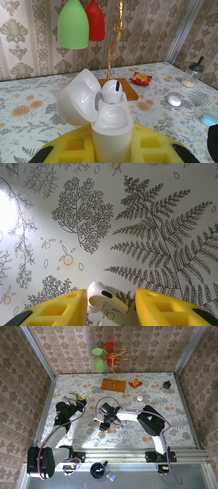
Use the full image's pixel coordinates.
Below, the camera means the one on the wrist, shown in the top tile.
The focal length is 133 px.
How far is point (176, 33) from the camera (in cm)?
80.9
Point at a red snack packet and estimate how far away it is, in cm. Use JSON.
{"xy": [140, 78], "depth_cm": 56.9}
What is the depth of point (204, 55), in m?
0.74
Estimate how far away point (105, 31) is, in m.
0.55
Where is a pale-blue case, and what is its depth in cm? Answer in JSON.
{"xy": [208, 118], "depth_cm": 42.4}
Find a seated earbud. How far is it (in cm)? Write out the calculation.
Pixel: (111, 90)
Edge pixels: (101, 91), (122, 91)
Span in pixels = 122 − 101 = 21 px
True span ≈ 1.5 cm
Distance from the camera = focal length × true span ÷ span in pixels = 133 × 1.5 ÷ 21 = 9.5 cm
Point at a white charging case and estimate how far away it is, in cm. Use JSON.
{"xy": [110, 125], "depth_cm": 6.4}
